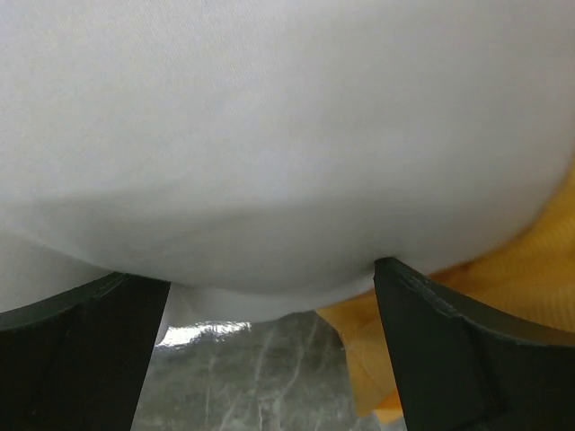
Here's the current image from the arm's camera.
Relative to the camera, the spot at pixel (530, 167) sits at a depth of 5 inches.
From where the picture was taken, the spot at pixel (454, 227) is about 6 inches away.
Between the spot at pixel (362, 263) and the spot at pixel (253, 64), the one closer to the camera is the spot at pixel (253, 64).
